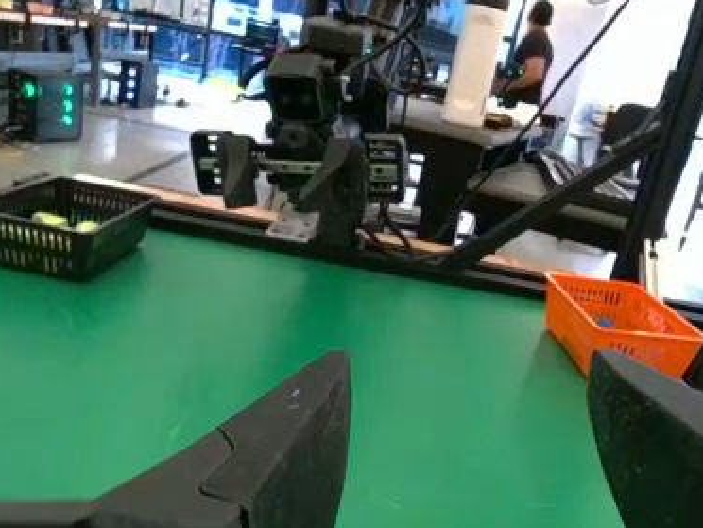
From this vantage point, how far off is the spot at pixel (x=301, y=360) (centimeters)?
Answer:
49.9
Checking: how far is the spot at pixel (x=301, y=360) from the spot at pixel (x=658, y=462) (centimeters)?
Answer:
43.3
For the spot at pixel (x=579, y=129) and the spot at pixel (x=290, y=324), which is farther from the camera?
Answer:
spot at pixel (x=579, y=129)
Which is at less depth: the spot at pixel (x=429, y=197) or the spot at pixel (x=360, y=52)?
Answer:
spot at pixel (x=360, y=52)
The spot at pixel (x=658, y=462) vs the spot at pixel (x=68, y=106): is the first one nearer the camera?
Answer:
Yes
